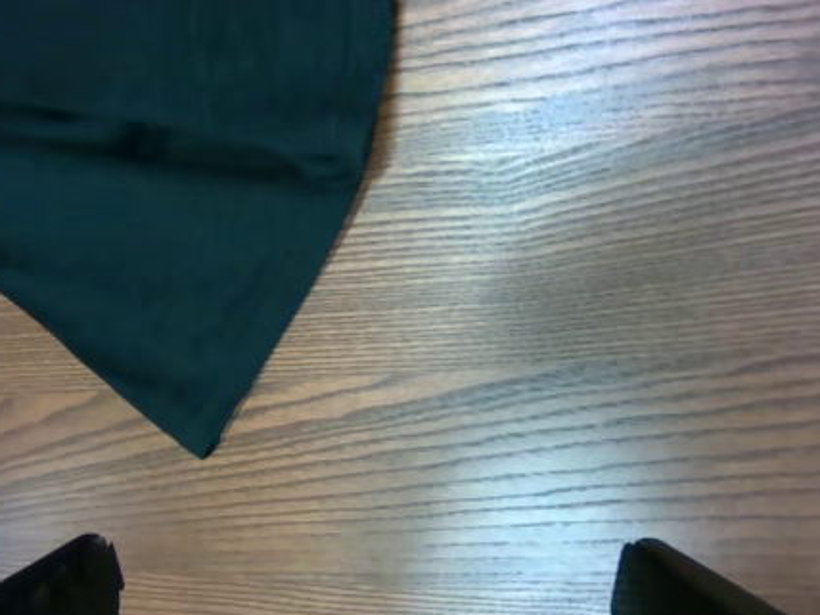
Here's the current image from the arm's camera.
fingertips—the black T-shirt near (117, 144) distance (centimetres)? 28.8 cm
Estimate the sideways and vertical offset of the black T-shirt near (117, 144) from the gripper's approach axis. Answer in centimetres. left by 12.8 cm, up by 3.2 cm
